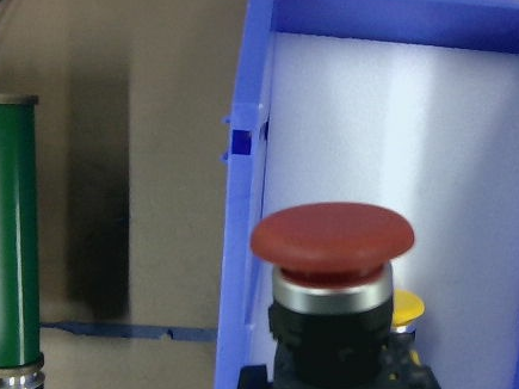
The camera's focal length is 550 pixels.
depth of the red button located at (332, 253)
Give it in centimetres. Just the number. 13.1
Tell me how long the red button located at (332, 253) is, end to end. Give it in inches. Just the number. 1.6
